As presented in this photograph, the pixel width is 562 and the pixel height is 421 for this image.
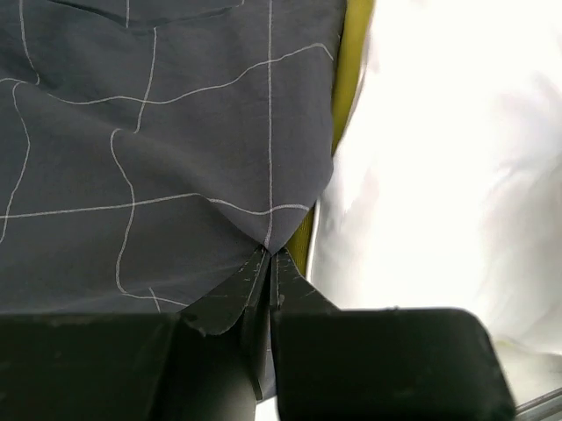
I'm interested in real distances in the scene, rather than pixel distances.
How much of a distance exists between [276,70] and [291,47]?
18mm

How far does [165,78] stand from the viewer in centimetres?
22.6

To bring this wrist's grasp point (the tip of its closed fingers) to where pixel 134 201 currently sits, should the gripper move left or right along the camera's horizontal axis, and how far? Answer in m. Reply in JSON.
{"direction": "left", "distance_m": 0.082}

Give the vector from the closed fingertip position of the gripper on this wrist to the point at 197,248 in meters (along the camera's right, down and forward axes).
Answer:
(-0.042, 0.003, 0.042)

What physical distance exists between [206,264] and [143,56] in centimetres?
14.8

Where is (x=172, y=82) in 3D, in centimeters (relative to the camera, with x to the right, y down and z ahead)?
(-7.3, -8.7, 22.5)

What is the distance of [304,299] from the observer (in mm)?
86

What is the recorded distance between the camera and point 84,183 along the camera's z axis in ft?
0.682

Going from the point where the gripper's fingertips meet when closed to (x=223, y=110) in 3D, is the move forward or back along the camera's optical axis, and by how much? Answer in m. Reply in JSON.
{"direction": "forward", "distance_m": 0.069}

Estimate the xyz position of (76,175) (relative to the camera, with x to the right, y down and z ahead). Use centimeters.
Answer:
(-12.6, -2.4, 20.9)

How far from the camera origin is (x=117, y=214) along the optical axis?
0.203m

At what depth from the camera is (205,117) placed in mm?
219

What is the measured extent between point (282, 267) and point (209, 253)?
88 mm

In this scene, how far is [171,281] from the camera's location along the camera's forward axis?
0.628ft

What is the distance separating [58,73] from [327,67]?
0.574ft

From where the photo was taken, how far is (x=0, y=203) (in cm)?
20.0

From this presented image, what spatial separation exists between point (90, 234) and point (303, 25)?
0.185 m

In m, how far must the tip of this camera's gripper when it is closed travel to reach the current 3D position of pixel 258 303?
0.065

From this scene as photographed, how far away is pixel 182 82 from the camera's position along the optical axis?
0.739ft

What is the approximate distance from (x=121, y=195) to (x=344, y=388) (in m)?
0.206

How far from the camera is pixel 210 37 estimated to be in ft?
0.754

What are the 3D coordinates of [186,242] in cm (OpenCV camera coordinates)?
(-5.4, 1.6, 19.3)
